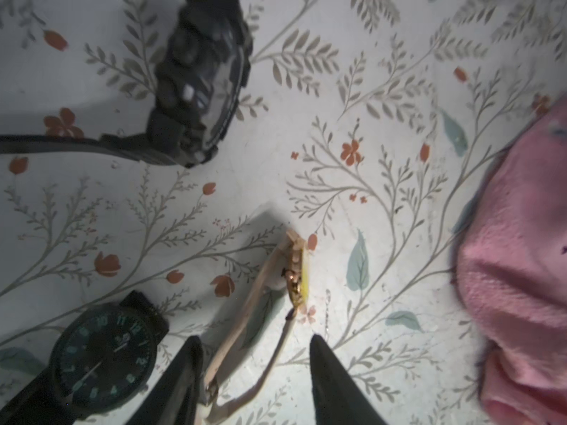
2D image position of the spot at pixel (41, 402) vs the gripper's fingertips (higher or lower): Lower
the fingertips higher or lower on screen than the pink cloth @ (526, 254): Lower
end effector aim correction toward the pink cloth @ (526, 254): Right by 15.8 centimetres, up by 0.6 centimetres
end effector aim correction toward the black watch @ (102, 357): Left by 6.5 centimetres, down by 1.2 centimetres
